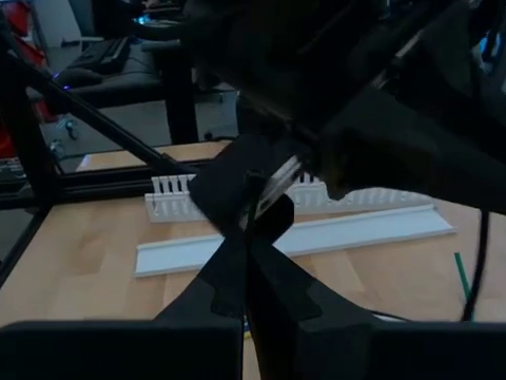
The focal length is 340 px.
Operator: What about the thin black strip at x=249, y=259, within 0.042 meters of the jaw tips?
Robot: Yes.
